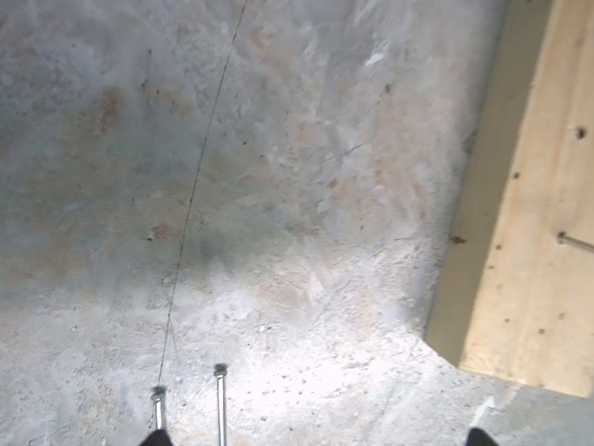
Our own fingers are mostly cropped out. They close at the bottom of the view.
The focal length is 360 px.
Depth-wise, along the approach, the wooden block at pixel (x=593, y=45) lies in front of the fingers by 0.130 m.
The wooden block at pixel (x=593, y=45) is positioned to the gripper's right.
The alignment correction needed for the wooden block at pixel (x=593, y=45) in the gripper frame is 0.132 m to the right and 0.087 m up.
